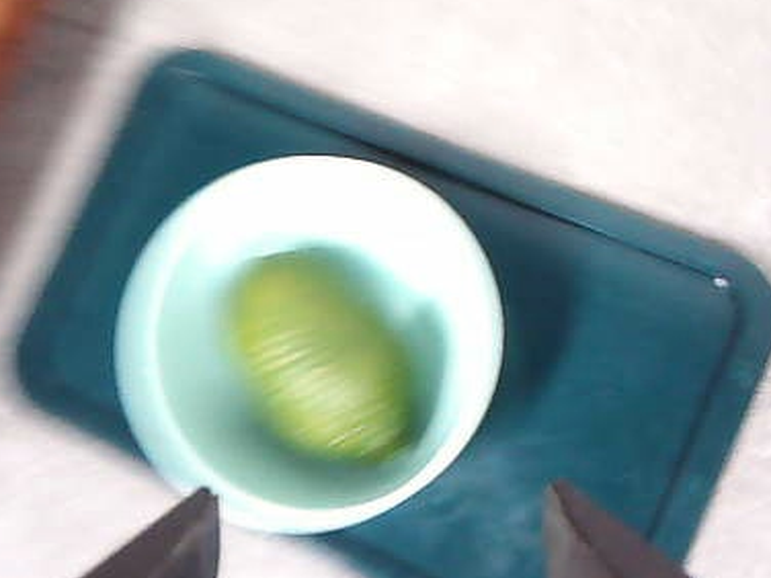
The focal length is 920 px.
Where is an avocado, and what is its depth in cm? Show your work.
Pixel: (320, 355)
Edges: (268, 259), (372, 459)
Size in pixels = sqrt((372 - 268)^2 + (459 - 259)^2) = 225 px
True size ≈ 7.5 cm
Depth = focal length * true size / size in pixels = 920 * 7.5 / 225 = 30.7 cm
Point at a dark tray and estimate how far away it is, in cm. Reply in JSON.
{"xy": [626, 359], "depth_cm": 32.9}
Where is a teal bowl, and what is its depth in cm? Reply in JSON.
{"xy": [169, 398], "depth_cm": 30.9}
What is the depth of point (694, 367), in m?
0.324
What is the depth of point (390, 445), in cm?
30.0
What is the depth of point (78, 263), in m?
0.376
